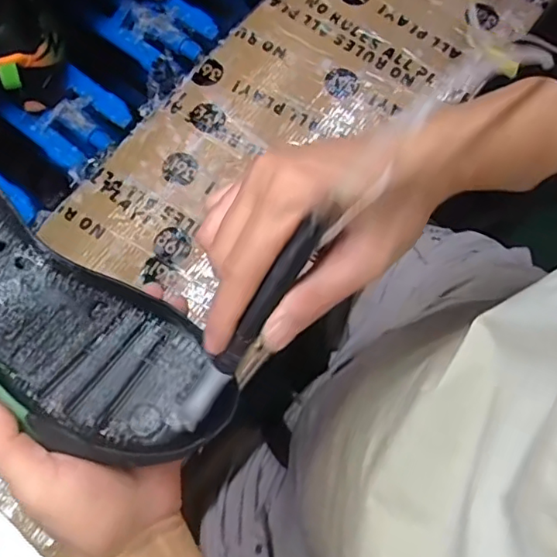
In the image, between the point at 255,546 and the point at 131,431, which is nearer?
the point at 131,431

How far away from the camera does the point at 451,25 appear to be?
22.72 inches

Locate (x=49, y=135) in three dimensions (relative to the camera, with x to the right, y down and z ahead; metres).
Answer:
(-0.244, -0.153, 0.579)

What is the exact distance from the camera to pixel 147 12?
1.977 feet

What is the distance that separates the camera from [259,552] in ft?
1.842

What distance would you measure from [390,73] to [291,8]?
0.412ft

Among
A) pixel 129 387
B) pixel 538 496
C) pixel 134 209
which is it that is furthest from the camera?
pixel 134 209

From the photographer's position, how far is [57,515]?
0.294m

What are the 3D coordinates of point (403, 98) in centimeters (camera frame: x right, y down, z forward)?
(12.3, -18.0, 55.6)

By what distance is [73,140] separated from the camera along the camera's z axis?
0.579 metres

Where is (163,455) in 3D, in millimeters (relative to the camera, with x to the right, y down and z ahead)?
(-62, 92, 310)

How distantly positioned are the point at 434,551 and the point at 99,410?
0.192 meters

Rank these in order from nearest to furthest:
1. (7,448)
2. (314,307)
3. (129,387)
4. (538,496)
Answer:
(538,496), (314,307), (7,448), (129,387)

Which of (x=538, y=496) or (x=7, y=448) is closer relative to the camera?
(x=538, y=496)

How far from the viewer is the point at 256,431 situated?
65.4 centimetres

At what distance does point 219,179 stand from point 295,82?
0.421 ft

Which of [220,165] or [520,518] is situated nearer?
[520,518]

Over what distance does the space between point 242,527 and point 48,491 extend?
336 mm

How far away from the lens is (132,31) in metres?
0.608

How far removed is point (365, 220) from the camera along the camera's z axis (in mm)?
264

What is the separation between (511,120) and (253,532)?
1.463ft

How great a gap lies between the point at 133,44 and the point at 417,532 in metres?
0.538

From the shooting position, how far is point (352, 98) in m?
0.553
